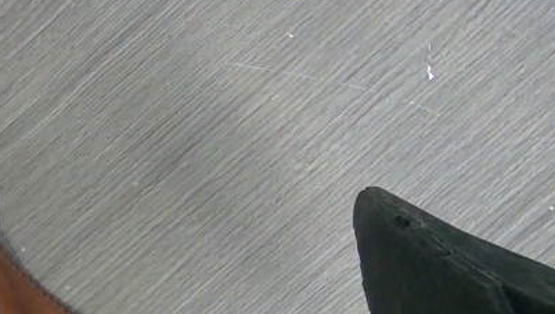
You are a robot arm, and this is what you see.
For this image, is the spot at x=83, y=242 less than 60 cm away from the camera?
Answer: yes
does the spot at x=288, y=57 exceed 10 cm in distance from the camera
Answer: yes
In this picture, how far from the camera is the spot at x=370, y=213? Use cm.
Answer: 14.0 cm.
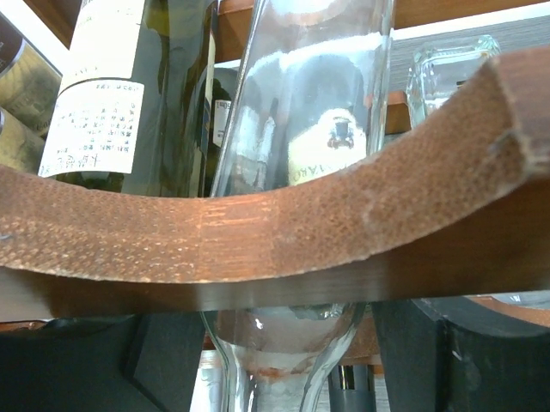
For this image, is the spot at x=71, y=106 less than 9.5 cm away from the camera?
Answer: no
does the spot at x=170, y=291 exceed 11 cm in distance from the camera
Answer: no
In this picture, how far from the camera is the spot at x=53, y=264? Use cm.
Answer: 5.8 cm.
